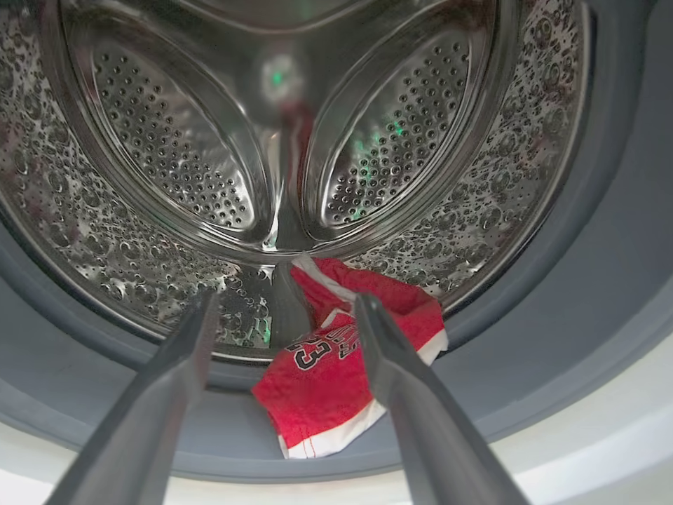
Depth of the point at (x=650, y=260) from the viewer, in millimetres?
124 millimetres.
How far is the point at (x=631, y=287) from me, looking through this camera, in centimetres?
12.8 centimetres.
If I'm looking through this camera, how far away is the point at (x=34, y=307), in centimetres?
15.3 centimetres.
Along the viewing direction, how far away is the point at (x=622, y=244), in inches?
5.3 inches.
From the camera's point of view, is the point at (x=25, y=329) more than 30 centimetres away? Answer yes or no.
No.
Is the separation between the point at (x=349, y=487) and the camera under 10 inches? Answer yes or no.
Yes.
